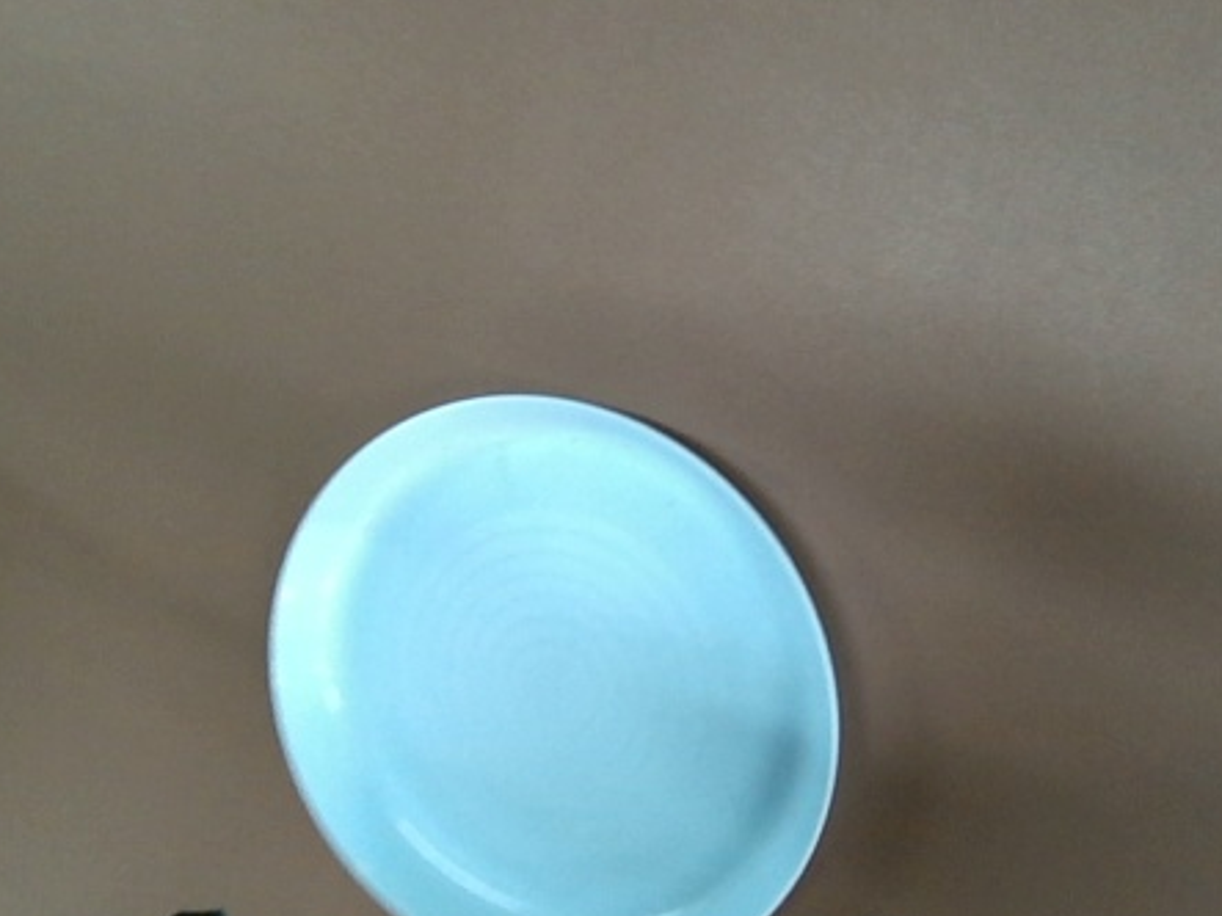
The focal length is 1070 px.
- The pale blue plate — how wide is it in reality?
[A] 12.1 centimeters
[B] 18.6 centimeters
[C] 7.9 centimeters
[D] 5.2 centimeters
- B
- From where this photo was taken, how far away is the pale blue plate?
[A] 15.2 centimeters
[B] 33.3 centimeters
- B
